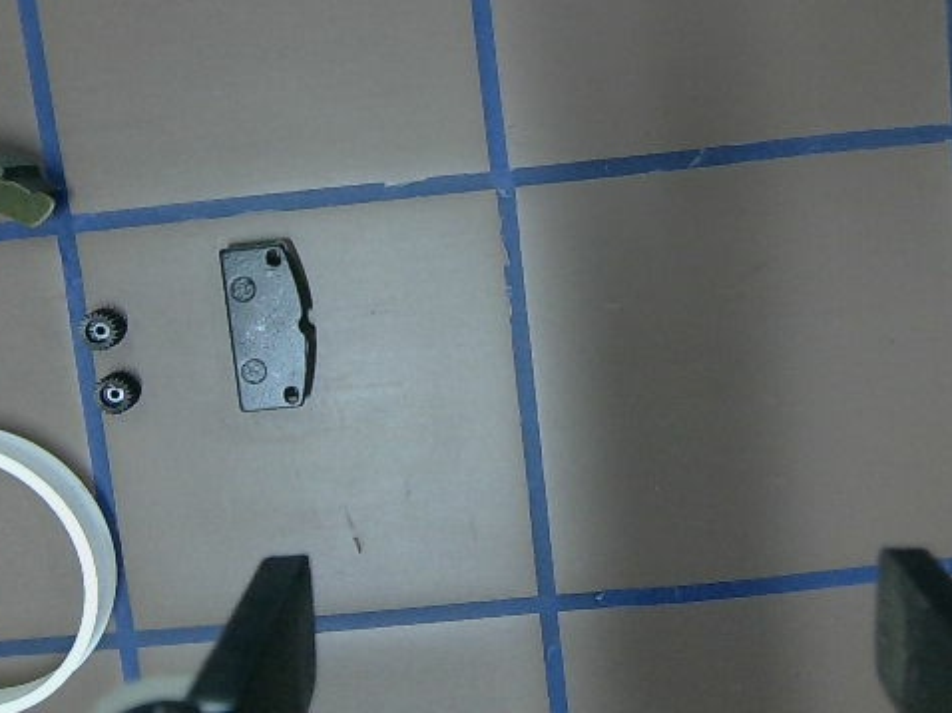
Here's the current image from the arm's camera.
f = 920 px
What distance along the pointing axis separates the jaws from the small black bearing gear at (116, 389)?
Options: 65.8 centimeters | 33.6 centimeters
33.6 centimeters
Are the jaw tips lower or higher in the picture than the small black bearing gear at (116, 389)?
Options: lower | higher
lower
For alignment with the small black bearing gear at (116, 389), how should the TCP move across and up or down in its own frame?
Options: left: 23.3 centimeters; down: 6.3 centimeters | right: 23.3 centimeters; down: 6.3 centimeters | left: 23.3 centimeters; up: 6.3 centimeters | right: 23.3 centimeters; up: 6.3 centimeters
left: 23.3 centimeters; down: 6.3 centimeters
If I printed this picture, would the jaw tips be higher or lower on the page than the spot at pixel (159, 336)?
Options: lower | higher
lower
